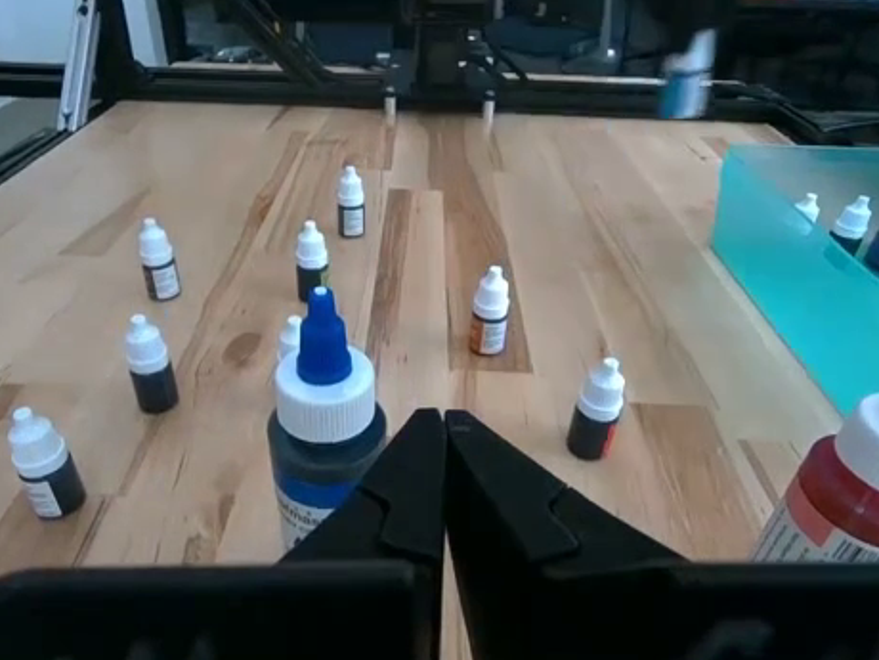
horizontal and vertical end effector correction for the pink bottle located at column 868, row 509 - right: 11 centimeters, then down: 4 centimeters
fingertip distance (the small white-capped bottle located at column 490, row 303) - 21 centimeters
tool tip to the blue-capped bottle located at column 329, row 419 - 6 centimeters
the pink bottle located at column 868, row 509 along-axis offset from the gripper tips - 3 centimeters
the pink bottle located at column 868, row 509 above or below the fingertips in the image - below
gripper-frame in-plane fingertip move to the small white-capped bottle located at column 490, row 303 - right: 4 centimeters, then down: 4 centimeters
